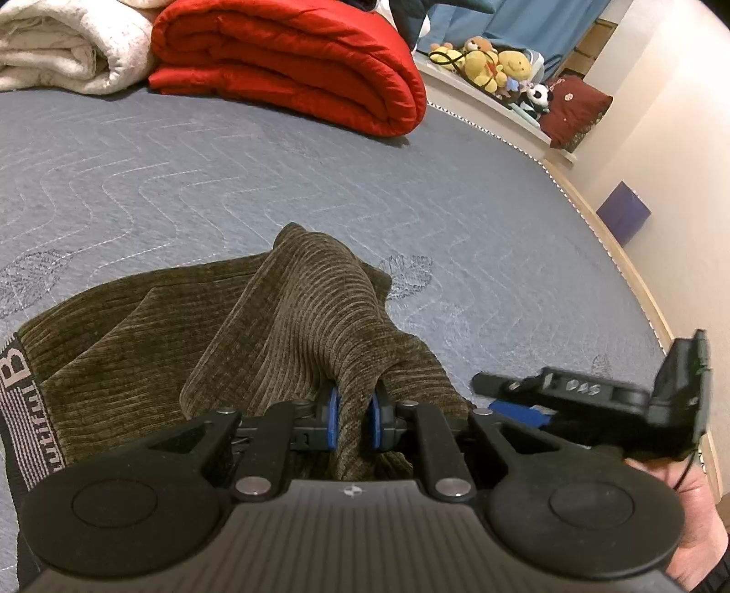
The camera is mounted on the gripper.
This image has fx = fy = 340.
Measured point to point, the grey-blue quilted bed @ (228, 174) and point (200, 436) are 418 millimeters apart.
The z-distance from the camera to the folded red blanket @ (292, 59) is 499 millimeters.
The camera sees the grey-blue quilted bed @ (228, 174) at a depth of 412 millimeters.
Out of the purple box @ (623, 219) and point (200, 436), closest to the camera is point (200, 436).
Depth-wise, point (450, 49) exceeds point (214, 75) by 749 millimeters.
The distance from the camera to point (583, 227) is 1004 millimeters.
When point (213, 573) and point (237, 97) are compared by distance to the camera, the closer is point (213, 573).
